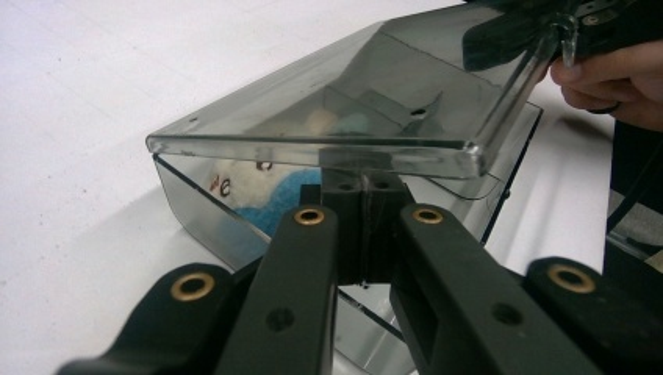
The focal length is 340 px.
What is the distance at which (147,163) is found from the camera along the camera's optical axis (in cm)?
18.6

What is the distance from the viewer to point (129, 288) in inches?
5.52

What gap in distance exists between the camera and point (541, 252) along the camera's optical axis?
0.195m

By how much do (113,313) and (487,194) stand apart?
202mm

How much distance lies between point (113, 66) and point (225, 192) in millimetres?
172

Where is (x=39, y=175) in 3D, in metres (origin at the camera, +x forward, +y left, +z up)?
(0.169, 0.147, 0.006)

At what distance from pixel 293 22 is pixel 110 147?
0.724ft

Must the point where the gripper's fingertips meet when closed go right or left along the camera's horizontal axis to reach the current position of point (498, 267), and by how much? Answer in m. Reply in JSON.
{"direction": "right", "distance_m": 0.026}

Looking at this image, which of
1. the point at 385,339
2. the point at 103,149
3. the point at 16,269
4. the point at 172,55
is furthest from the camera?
the point at 172,55

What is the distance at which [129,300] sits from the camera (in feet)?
0.450

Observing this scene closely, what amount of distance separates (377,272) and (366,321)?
25 millimetres

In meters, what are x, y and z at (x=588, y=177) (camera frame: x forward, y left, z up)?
(0.252, -0.192, 0.008)

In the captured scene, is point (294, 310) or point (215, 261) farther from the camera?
point (215, 261)

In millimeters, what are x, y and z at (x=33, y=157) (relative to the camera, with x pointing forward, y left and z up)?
(176, 156, 16)

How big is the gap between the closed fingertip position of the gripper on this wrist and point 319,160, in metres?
0.011

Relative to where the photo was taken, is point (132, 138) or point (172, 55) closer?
point (132, 138)

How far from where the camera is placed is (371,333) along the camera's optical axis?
109 mm

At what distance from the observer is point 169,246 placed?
0.156m

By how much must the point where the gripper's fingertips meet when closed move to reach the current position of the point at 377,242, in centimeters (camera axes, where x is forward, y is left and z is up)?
(-2.0, -0.7, -1.9)

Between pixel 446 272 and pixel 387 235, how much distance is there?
27 mm

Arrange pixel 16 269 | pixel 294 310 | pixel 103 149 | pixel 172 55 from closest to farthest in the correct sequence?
pixel 294 310 < pixel 16 269 < pixel 103 149 < pixel 172 55

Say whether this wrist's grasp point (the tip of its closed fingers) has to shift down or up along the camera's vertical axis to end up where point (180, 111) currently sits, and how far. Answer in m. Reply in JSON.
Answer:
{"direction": "up", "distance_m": 0.045}

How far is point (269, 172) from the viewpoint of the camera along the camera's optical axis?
136 mm

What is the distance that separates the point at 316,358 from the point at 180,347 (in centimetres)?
2.0

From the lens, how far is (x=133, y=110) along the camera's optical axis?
0.699 feet

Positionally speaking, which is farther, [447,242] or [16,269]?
[16,269]

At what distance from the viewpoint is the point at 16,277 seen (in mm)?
136
